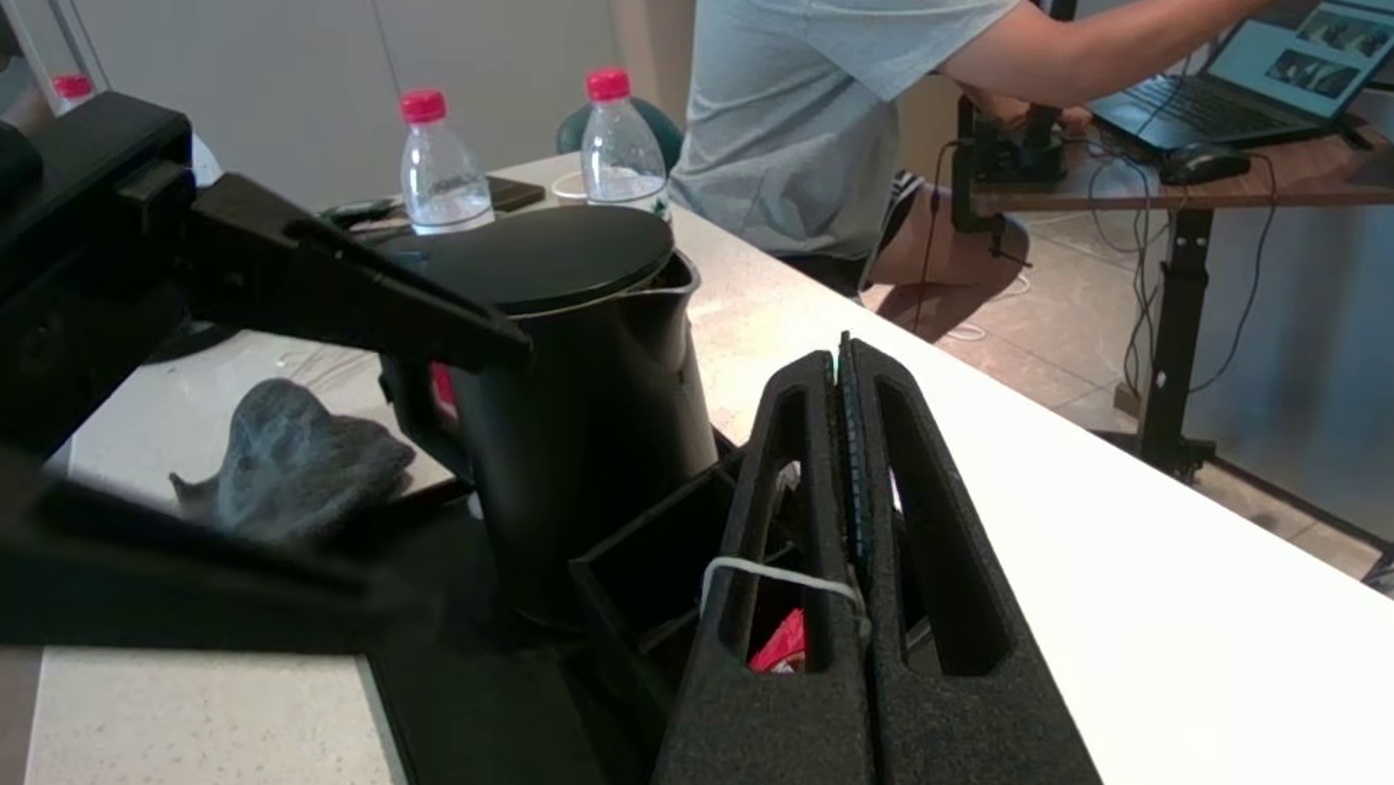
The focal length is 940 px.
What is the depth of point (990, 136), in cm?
124.8
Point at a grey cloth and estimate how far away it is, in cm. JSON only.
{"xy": [845, 0], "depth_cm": 102.1}
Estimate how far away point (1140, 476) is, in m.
0.545
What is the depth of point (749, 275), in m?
0.864
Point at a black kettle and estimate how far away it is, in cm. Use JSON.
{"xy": [575, 434], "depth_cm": 42.6}
